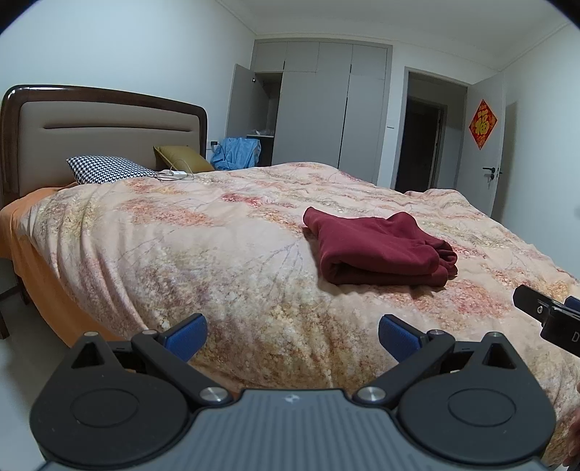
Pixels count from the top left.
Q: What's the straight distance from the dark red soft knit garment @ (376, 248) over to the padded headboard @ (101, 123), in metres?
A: 1.667
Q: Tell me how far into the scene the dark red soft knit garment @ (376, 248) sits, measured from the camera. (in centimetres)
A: 34.2
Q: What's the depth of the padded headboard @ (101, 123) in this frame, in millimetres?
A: 1154
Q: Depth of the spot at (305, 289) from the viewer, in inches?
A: 13.5
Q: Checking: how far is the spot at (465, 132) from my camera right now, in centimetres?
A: 247.7
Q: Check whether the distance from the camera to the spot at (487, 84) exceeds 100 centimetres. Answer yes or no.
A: Yes
